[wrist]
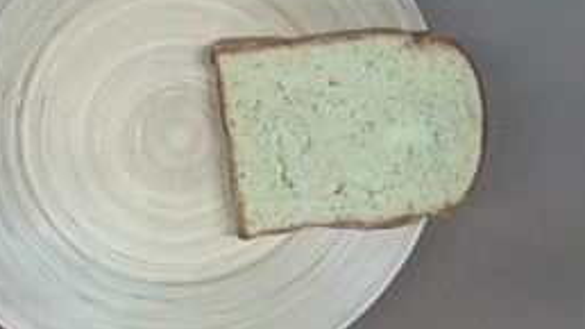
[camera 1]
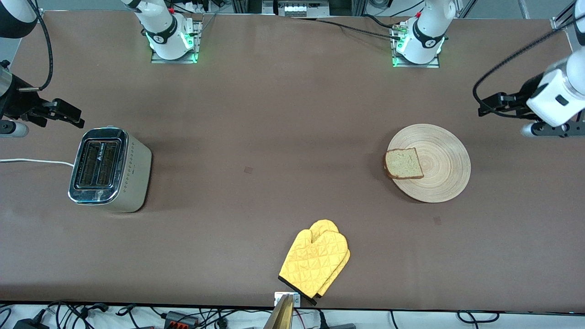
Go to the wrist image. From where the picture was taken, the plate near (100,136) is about fifty-two centimetres away.
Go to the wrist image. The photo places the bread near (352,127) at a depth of forty-nine centimetres.
